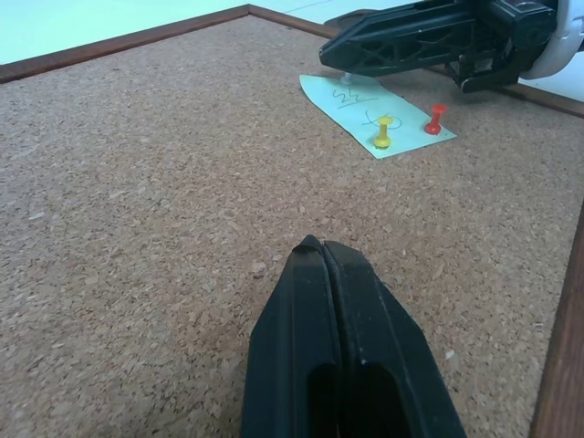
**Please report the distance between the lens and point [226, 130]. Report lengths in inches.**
6.5 inches

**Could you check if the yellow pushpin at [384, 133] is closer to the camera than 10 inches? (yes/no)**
yes

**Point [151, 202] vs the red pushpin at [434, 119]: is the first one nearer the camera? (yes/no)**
yes

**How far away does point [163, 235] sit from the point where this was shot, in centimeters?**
11.7 centimeters

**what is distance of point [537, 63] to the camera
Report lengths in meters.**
0.173 meters

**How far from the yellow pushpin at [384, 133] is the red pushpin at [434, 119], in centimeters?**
3.1 centimeters

